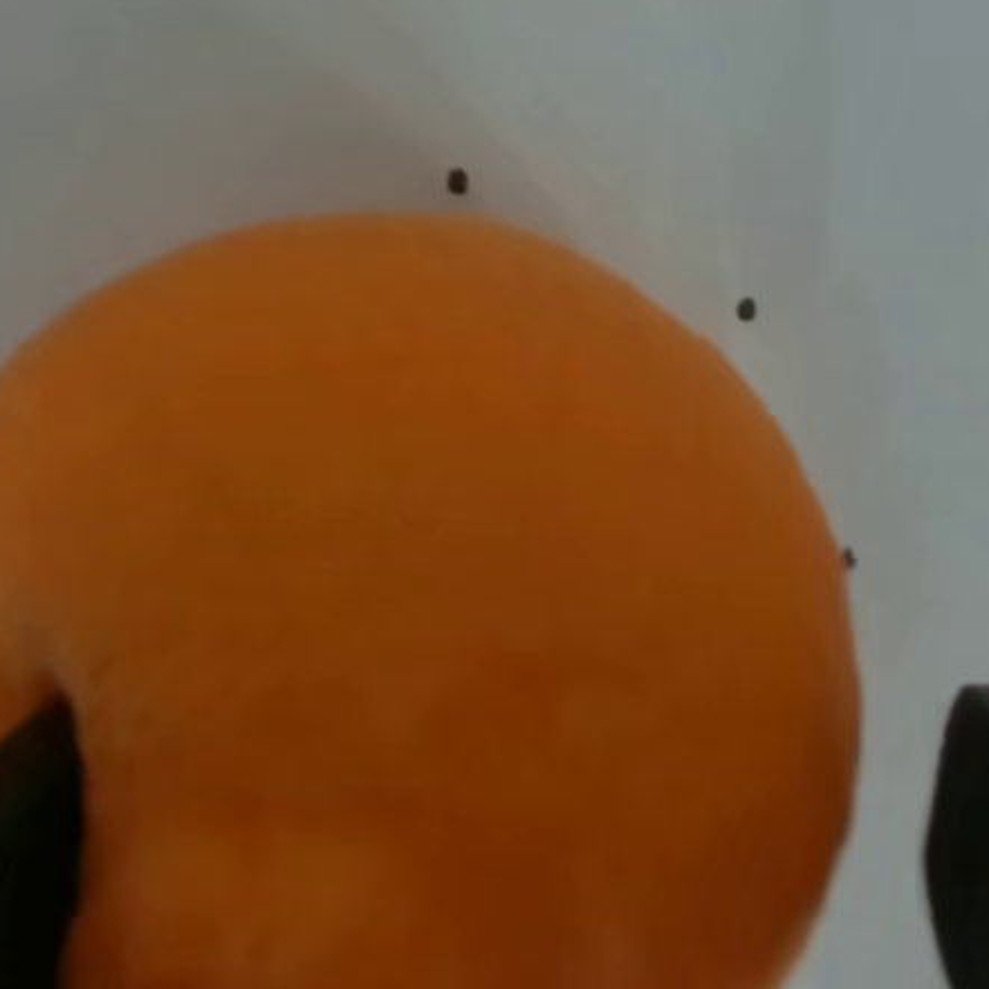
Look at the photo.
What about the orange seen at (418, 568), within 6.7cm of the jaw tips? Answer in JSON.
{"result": true}

